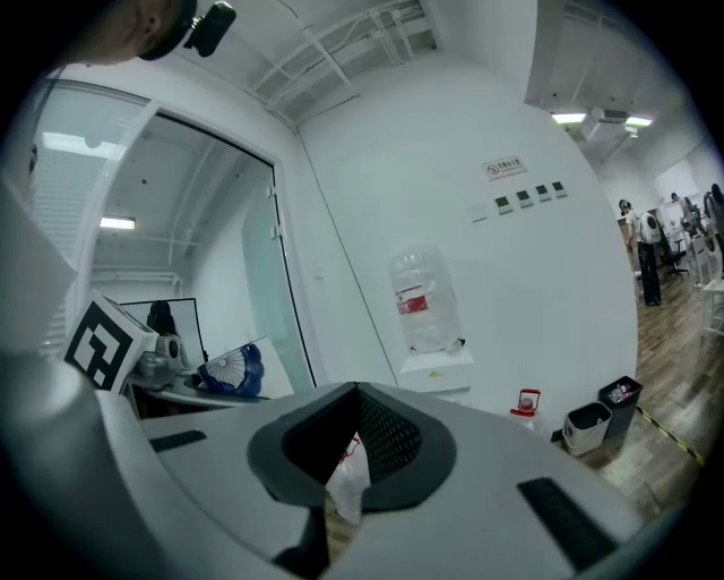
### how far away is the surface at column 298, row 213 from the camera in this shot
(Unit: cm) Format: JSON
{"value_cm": 108.6}

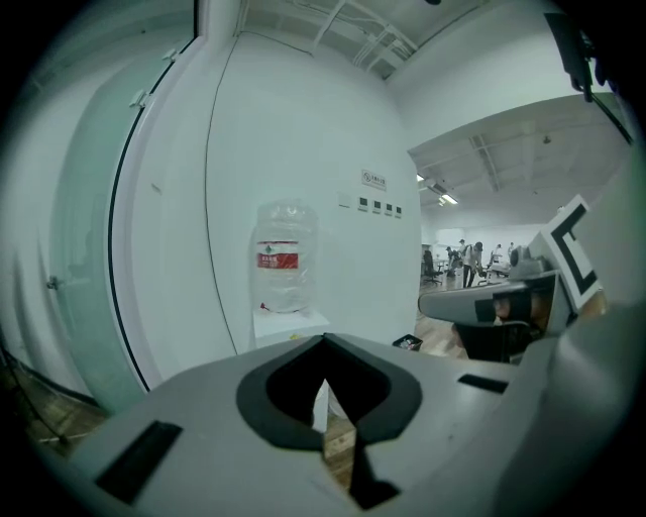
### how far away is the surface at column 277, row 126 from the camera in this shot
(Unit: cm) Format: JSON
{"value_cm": 68.9}

